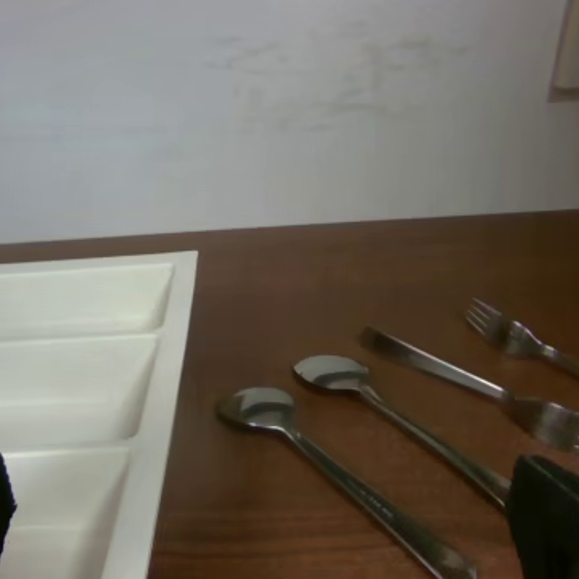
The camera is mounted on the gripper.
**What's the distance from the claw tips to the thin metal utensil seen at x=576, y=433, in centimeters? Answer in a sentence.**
The Euclidean distance from the gripper fingertips to the thin metal utensil seen at x=576, y=433 is 30.1 centimetres.

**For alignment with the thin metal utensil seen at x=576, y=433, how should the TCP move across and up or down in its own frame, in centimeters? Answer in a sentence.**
In the gripper's frame, pointing the fingers straight at the thin metal utensil seen at x=576, y=433 calls for a shift of 19.6 centimetres right and 14.1 centimetres down.

